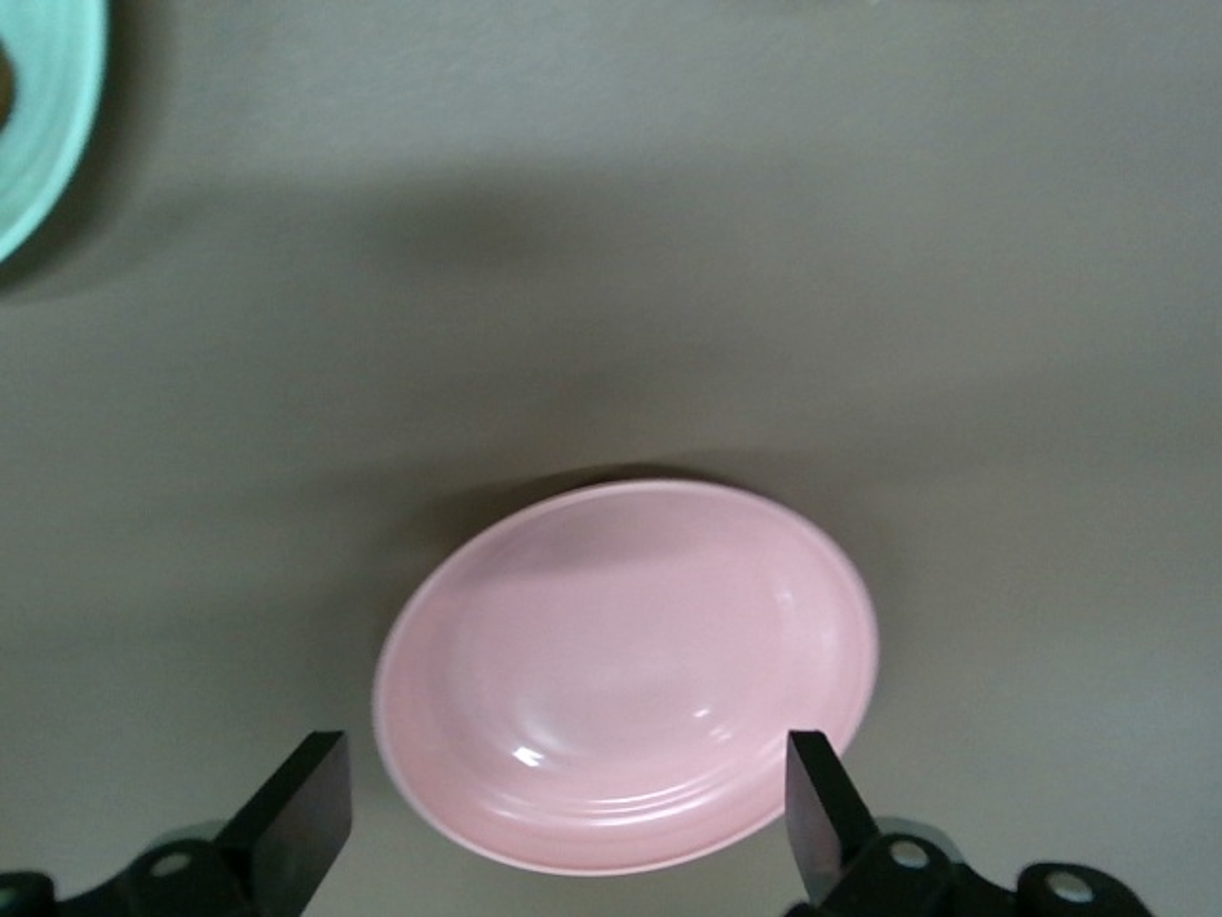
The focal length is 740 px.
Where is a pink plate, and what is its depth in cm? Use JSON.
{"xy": [596, 679], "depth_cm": 31.3}
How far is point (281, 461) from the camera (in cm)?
25.4
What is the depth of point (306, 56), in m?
0.206
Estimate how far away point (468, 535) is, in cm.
27.7
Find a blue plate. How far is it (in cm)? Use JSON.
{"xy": [52, 39], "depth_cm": 18.6}
